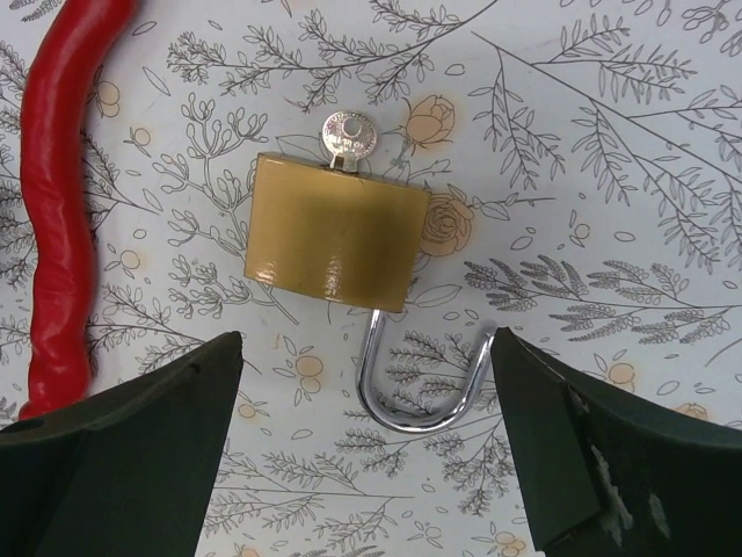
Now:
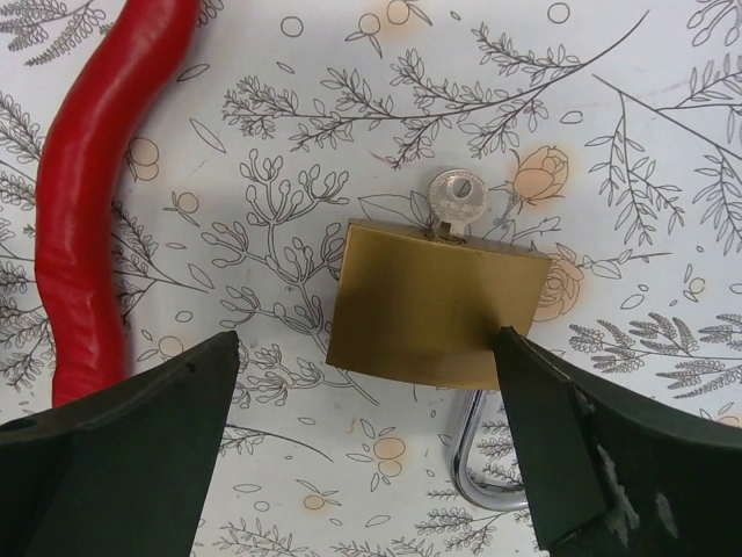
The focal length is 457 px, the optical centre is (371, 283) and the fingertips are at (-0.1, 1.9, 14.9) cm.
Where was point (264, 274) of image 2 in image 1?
[202, 200]
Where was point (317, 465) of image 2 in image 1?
[248, 377]
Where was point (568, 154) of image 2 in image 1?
[454, 103]
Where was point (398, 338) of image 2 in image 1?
[306, 261]
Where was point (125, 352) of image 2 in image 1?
[94, 262]
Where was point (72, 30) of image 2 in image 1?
out of view
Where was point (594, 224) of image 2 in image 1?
[481, 168]
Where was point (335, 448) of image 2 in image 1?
[263, 362]
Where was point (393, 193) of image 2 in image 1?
[304, 133]
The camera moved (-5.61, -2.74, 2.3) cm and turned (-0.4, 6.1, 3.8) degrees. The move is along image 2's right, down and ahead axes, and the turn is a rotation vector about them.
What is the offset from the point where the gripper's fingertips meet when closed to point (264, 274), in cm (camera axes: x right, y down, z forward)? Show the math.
Match in image 1: (202, 200)
Lens distortion: small
Without the rotation = (202, 200) rotated by (0.4, -6.1, -3.8) degrees = (138, 206)
Parallax in x = 138 − 264 = -126 px
Pixels from centre = 138 − 371 = -233 px
Depth = (focal length × move right − pixels from centre × move ahead) / parallax = (457 × (-5.61) − (-233) × 2.3) / (-126) = (-2563.77 − (-535.9)) / (-126) = -2027.87 / (-126) = 16.1 cm
Right of the camera = (x − centre x) × depth / focal length = (264 − 371) × 16.1 / 457 = -3.8 cm
Down from the camera = (y − centre y) × depth / focal length = (274 − 283) × 16.1 / 457 = -0.3 cm
From the fingertips = (right, down, depth) − fingertips = (-3.8, -0.3, 16.1) − (-0.1, 1.9, 14.9) = (-3.7, -2.2, 1.2) cm
Would the fingertips close on that exact spot? no
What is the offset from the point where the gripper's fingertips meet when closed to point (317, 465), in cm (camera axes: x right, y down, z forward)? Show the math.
Match in image 1: (248, 377)
Lens distortion: small
Without the rotation = (248, 377) rotated by (0.4, -6.1, -3.8) degrees = (201, 387)
Parallax in x = 201 − 317 = -116 px
Pixels from centre = 201 − 371 = -170 px
Depth = (focal length × move right − pixels from centre × move ahead) / parallax = (457 × (-5.61) − (-170) × 2.3) / (-116) = (-2563.77 − (-391)) / (-116) = -2172.77 / (-116) = 18.7 cm
Right of the camera = (x − centre x) × depth / focal length = (317 − 371) × 18.7 / 457 = -2.2 cm
Down from the camera = (y − centre y) × depth / focal length = (465 − 283) × 18.7 / 457 = 7.4 cm
From the fingertips = (right, down, depth) − fingertips = (-2.2, 7.4, 18.7) − (-0.1, 1.9, 14.9) = (-2.1, 5.5, 3.8) cm
Would the fingertips close on that exact spot? no
